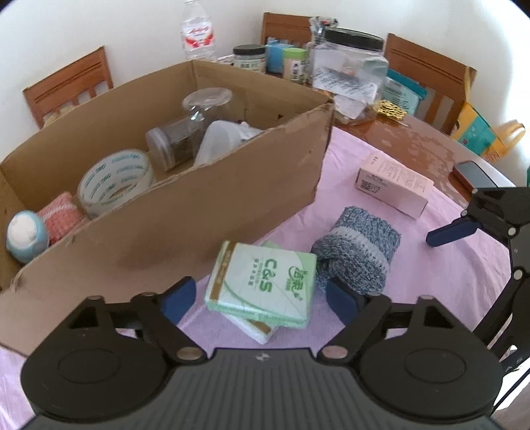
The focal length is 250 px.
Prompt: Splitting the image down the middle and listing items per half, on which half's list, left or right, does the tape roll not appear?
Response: right

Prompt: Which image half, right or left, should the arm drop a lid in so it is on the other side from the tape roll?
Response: right

